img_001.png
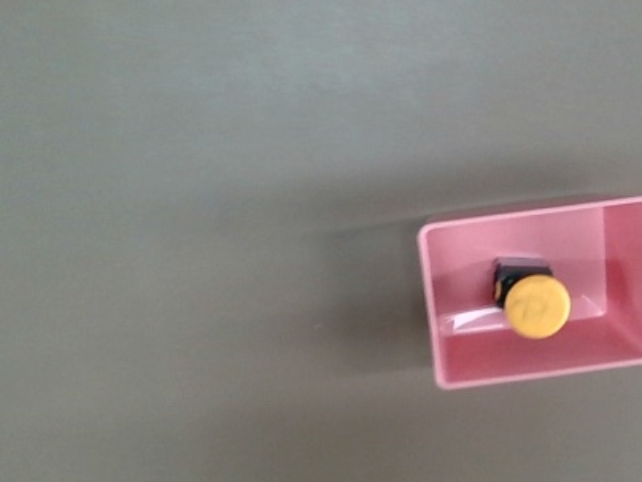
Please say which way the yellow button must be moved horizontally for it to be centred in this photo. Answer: Left
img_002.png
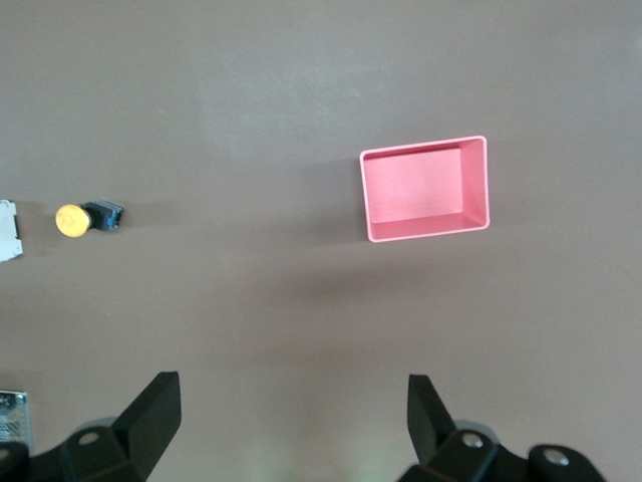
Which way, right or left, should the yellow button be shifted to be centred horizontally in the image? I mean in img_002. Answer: Right
